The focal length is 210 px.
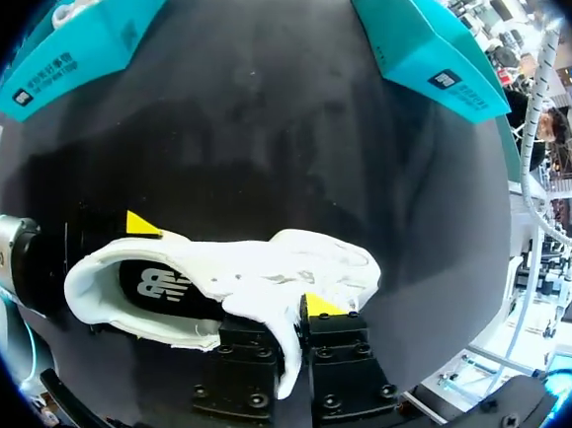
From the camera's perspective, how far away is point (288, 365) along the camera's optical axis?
8.2 centimetres

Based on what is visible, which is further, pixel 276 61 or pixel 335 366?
pixel 276 61

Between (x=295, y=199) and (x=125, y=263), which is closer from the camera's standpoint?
(x=125, y=263)

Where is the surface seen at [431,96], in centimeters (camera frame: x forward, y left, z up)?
(29.1, -28.8, 24.1)

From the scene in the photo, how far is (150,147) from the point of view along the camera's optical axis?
0.646 ft

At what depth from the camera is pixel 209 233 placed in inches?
8.36

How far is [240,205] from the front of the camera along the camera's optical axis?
0.22 metres

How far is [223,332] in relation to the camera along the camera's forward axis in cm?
7.7

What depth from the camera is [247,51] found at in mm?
223

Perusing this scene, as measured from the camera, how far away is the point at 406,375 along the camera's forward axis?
27.6 cm

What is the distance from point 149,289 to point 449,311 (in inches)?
20.20

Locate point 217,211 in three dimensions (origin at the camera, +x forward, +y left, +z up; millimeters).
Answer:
(215, 73, 3)

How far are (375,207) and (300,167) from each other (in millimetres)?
114

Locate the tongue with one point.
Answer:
[286, 339]

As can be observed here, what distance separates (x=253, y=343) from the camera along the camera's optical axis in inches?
2.94

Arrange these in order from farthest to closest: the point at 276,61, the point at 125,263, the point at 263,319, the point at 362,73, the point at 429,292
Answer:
the point at 429,292 > the point at 362,73 > the point at 276,61 > the point at 125,263 > the point at 263,319

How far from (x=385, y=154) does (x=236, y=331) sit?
0.28m
